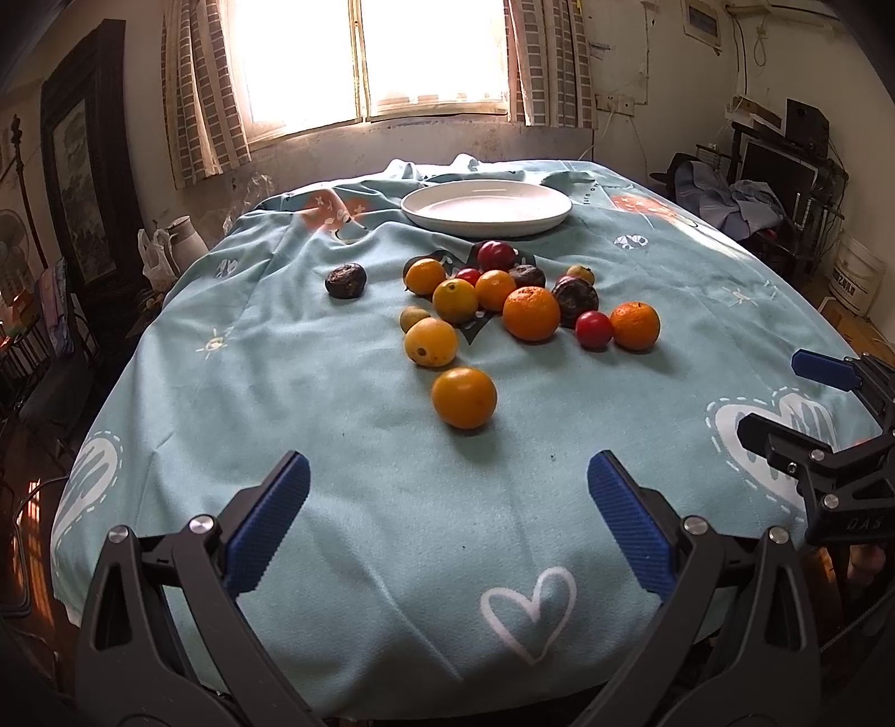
<question>Facing the camera, which way do I nudge the dark fruit @ (346,281) so it gets nearer the big orange @ (530,308), my right or left?</question>
<answer>Left.</answer>
<question>If a vertical line swept across the image from right to left, which would it hit last: the big orange @ (530,308) or the dark fruit @ (346,281)?</question>
<answer>The dark fruit.</answer>
